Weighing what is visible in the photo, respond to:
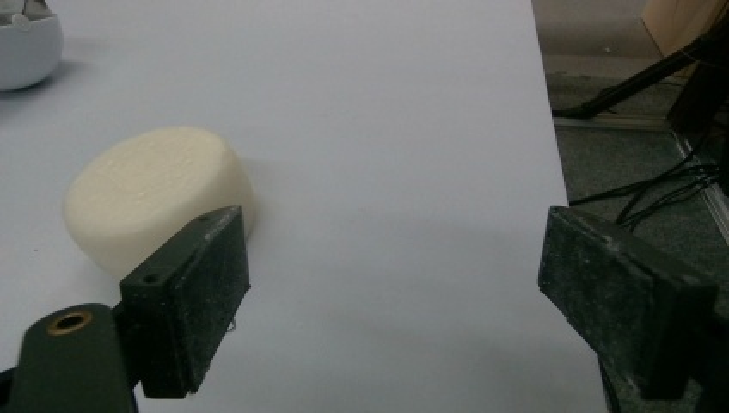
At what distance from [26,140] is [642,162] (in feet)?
4.568

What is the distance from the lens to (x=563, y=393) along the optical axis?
0.107 meters

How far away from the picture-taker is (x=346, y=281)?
14.0 cm

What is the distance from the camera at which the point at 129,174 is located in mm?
140

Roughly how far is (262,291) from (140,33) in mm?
323

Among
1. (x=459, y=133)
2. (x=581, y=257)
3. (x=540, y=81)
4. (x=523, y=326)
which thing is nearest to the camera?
(x=581, y=257)

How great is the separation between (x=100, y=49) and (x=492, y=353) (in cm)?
39.2

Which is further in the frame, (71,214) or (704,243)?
(704,243)

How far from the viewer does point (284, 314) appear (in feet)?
0.437

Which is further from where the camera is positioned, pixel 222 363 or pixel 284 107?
pixel 284 107

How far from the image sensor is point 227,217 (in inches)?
3.47

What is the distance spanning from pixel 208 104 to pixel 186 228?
0.180 meters

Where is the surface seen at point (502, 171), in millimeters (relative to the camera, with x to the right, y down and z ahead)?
(64, -16, 171)

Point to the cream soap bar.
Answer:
(160, 197)

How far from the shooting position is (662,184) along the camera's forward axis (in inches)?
42.10

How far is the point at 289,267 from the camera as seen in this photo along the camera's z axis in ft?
0.482

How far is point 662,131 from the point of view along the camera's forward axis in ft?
3.955

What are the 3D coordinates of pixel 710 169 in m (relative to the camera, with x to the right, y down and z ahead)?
(0.967, -0.102, 1.034)
